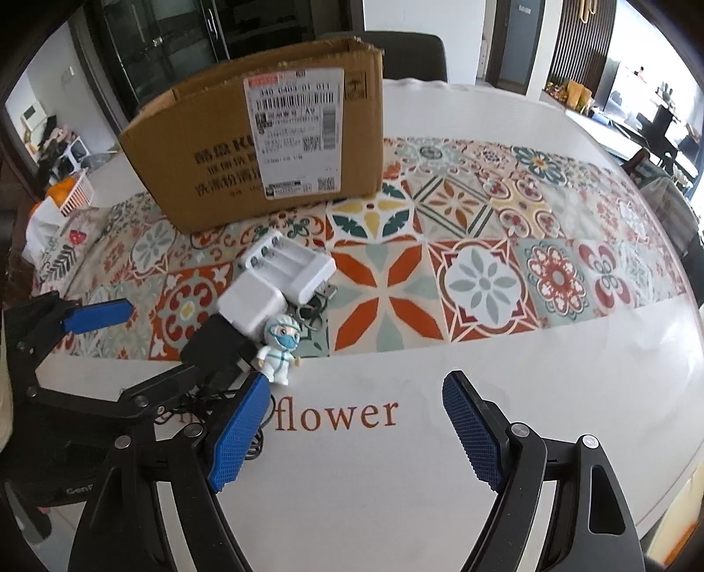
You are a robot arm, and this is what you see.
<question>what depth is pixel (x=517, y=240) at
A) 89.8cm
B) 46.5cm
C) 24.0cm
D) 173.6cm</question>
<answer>C) 24.0cm</answer>
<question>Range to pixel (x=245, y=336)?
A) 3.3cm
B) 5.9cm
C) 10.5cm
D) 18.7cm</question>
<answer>D) 18.7cm</answer>
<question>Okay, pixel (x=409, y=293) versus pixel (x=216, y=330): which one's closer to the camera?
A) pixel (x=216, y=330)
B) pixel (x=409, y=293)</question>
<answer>A) pixel (x=216, y=330)</answer>
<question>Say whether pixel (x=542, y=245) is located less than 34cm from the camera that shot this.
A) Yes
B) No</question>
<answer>A) Yes</answer>
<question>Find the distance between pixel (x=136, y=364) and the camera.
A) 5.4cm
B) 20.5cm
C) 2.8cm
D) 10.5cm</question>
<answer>B) 20.5cm</answer>
